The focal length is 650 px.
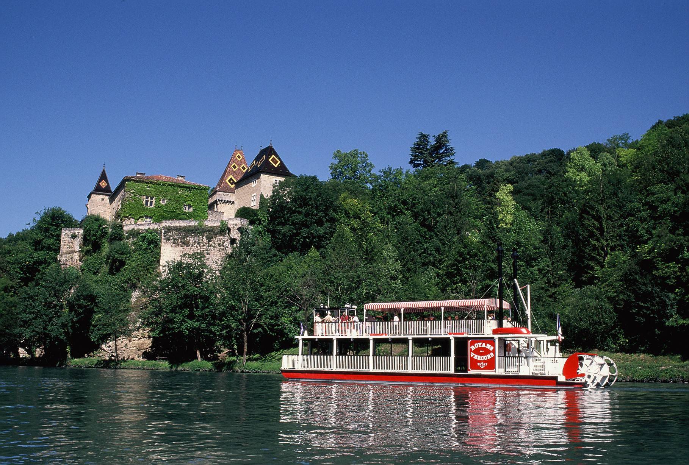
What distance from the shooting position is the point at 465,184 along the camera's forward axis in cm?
7881

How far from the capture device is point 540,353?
30531 mm

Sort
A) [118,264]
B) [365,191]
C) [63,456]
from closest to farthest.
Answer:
1. [63,456]
2. [118,264]
3. [365,191]

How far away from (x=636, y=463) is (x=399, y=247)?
49.4 metres

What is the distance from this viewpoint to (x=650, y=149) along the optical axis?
67312 millimetres

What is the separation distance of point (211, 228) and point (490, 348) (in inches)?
1640

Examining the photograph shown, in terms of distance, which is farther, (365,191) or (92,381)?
(365,191)

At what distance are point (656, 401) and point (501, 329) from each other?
312 inches

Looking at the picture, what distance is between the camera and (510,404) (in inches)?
860

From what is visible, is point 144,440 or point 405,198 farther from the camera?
point 405,198

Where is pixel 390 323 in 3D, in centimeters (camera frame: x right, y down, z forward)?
(236, 467, 3331)

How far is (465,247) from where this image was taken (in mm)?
52625

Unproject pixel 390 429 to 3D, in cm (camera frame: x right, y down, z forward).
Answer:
(112, 480, 1583)

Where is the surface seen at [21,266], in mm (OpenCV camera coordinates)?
(-34628, 3595, 69688)

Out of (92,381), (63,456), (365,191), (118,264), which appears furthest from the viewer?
(365,191)

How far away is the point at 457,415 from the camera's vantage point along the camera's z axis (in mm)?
18641

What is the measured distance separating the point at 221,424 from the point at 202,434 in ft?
6.14

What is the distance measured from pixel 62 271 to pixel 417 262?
108ft

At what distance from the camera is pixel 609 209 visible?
184ft

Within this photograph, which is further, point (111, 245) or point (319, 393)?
point (111, 245)

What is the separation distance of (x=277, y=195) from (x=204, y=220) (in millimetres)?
9491

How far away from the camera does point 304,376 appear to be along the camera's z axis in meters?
35.7

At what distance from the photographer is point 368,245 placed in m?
57.5
